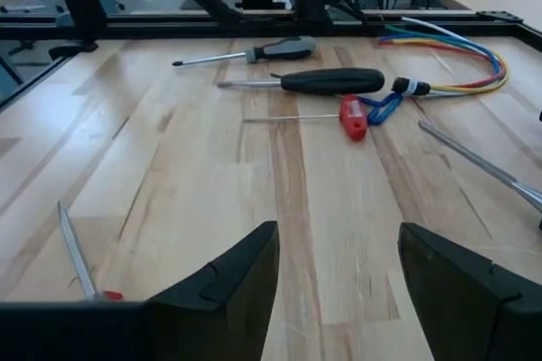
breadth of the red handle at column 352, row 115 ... 2.6 cm
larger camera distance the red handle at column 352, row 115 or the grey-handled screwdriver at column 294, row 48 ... The grey-handled screwdriver
